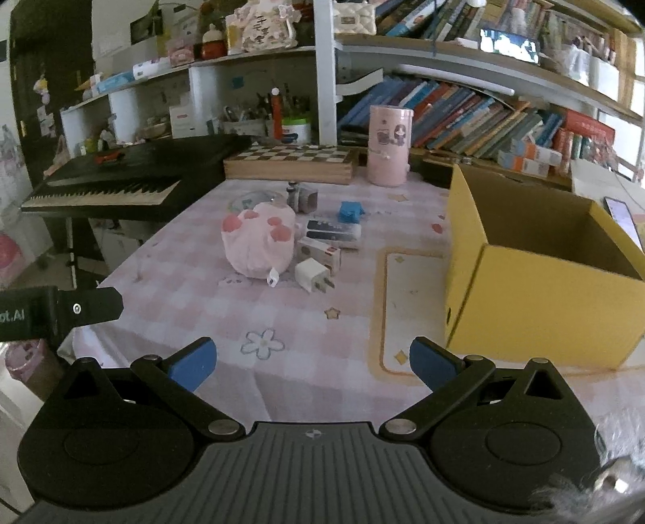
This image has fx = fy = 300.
Does the dark flat pack at 333,232 lie beyond 7.2 inches of the camera? Yes or no?
Answer: yes
Guess how far the pink cylinder at 389,145 is from the lens. I need it in inches. Answer in a sentence.
Answer: The range from the camera to the pink cylinder at 389,145 is 21.0 inches.
For the chessboard box at 290,161 and the small white box at 321,251, whose distance to the camera is larger? Answer in a sentence.
Answer: Comparing the small white box at 321,251 and the chessboard box at 290,161, the more distant object is the chessboard box.
Using depth, how far is the small white box at 321,251 from the pink plush paw at 258,242? I need it in inches. Answer in a sentence.
Answer: The actual distance between the small white box at 321,251 and the pink plush paw at 258,242 is close to 2.9 inches.
which of the surface at 77,138 and the surface at 235,182 does the camera see from farther away
Answer in a sentence.
Answer: For the surface at 77,138 versus the surface at 235,182, the deeper object is the surface at 77,138.
Can you tell how far the open yellow cardboard box at 540,274 is from the camera? I need it in inches. Answer in a sentence.
Answer: Looking through the camera, the open yellow cardboard box at 540,274 is about 7.0 inches away.
If I'm looking through this camera, how far away is the white charger plug at 313,276? I need it in inches. Answer in a sentence.
Answer: The depth at the white charger plug at 313,276 is 12.5 inches.
